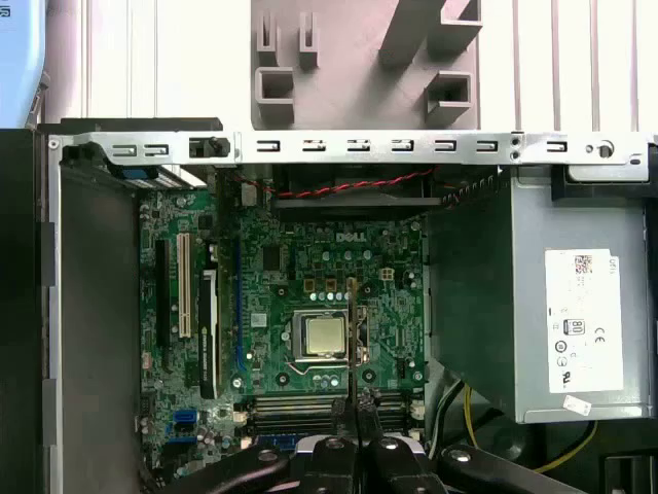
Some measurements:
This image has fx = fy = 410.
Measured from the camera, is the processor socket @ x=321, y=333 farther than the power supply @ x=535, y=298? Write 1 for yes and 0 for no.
1

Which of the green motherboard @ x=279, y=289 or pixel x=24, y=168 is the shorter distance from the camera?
Pixel x=24, y=168.

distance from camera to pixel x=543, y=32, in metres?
About 0.387 metres from the camera.

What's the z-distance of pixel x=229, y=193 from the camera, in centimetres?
32.8 centimetres from the camera.

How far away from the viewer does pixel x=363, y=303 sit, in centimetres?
The depth is 35.6 centimetres.

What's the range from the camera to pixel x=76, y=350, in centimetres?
I'd estimate 25.5 centimetres.

